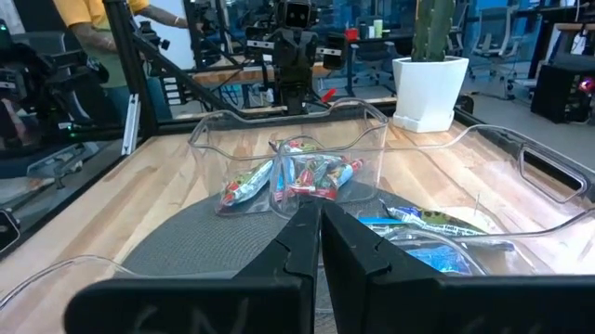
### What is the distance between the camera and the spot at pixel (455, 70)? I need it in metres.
0.574

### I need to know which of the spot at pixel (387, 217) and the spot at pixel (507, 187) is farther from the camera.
spot at pixel (507, 187)

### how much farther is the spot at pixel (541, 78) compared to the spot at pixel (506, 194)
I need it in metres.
2.619

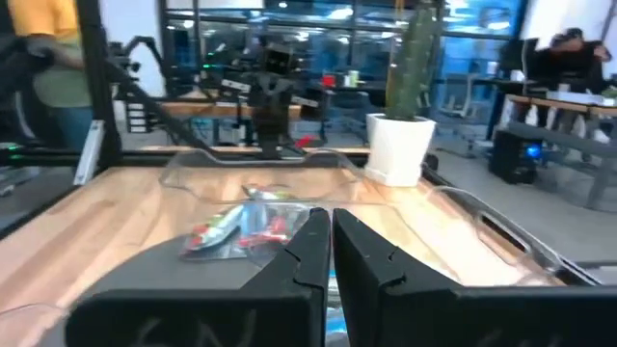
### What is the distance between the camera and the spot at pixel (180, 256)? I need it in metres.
0.404

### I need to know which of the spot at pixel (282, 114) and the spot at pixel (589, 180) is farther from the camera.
spot at pixel (589, 180)

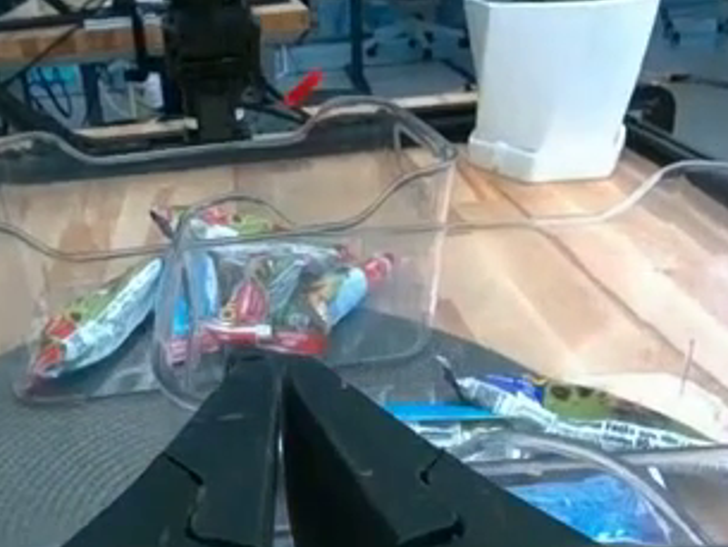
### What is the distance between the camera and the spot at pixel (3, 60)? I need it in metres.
1.567

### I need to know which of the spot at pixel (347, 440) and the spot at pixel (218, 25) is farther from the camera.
spot at pixel (218, 25)

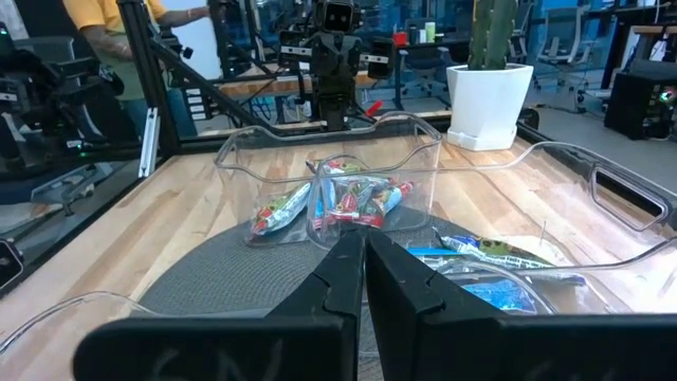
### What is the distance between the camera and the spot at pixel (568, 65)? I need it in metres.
4.414

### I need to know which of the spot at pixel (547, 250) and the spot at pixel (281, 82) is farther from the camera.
spot at pixel (281, 82)

